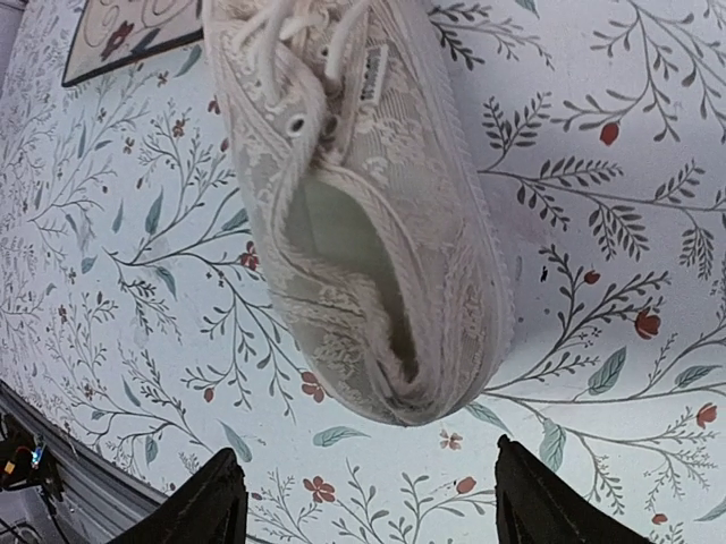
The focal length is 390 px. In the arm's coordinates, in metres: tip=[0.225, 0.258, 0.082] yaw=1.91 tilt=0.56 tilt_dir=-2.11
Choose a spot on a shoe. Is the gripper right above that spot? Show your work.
Shoe: at (371, 146)
Going straight down, the gripper lands at: (432, 385)
Error right in the image: about -0.003 m
Error up in the image: about 0.087 m
Image right, in the arm's axes = (cos(yaw), sin(yaw)) = (cos(1.91), sin(1.91)) = (-0.333, 0.943)
Image up, in the arm's axes = (-sin(yaw), cos(yaw)) = (-0.943, -0.333)
Move = error right * image right + error up * image up = -0.003 * (-0.333, 0.943) + 0.087 * (-0.943, -0.333) = (-0.081, -0.032) m
New position = tip + move = (0.225, 0.258) + (-0.081, -0.032) = (0.144, 0.226) m
Distance to move = sqrt((-0.081)^2 + (-0.032)^2) = 0.087 m
Lined up (within 0.02 m)? 0.087 >= 0.02, so no
